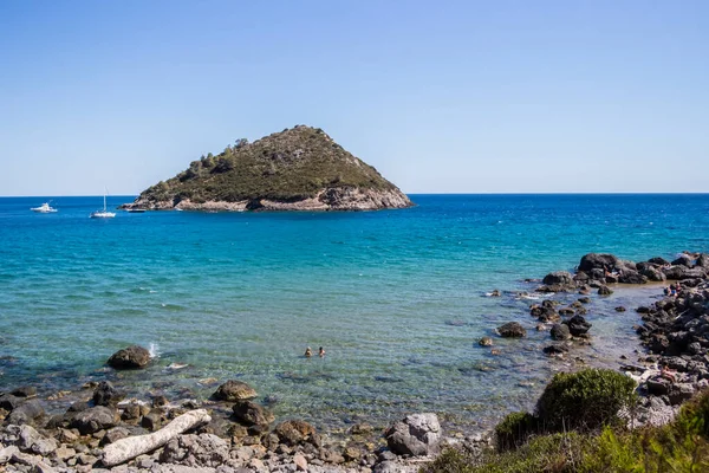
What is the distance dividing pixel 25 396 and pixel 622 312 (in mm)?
29913

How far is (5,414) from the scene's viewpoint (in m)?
16.1

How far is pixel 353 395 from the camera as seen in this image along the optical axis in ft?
57.9

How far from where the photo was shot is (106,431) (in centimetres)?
1498

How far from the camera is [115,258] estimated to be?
51406 mm

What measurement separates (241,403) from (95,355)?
9506 millimetres

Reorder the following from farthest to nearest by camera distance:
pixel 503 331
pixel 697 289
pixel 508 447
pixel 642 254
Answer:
pixel 642 254 → pixel 697 289 → pixel 503 331 → pixel 508 447

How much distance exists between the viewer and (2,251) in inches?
2281

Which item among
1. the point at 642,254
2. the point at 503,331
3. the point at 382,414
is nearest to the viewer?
the point at 382,414

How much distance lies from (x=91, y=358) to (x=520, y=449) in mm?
18020

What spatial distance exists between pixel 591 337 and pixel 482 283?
14.1 meters

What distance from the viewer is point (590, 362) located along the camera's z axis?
21.2m

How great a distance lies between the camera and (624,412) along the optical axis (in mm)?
13797

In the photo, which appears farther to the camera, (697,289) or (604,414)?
(697,289)

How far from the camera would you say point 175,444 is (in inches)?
531

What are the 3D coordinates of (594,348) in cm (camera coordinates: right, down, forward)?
(1090, 506, 2317)

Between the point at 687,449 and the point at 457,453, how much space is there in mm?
5840

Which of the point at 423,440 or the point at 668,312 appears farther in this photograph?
the point at 668,312

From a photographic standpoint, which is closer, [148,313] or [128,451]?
[128,451]

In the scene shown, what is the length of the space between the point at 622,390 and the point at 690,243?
62.2m

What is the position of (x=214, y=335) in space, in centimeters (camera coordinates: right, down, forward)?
(-675, 475, 2464)

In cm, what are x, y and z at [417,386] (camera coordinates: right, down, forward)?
(229, 542, 1855)

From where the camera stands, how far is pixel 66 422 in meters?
15.5
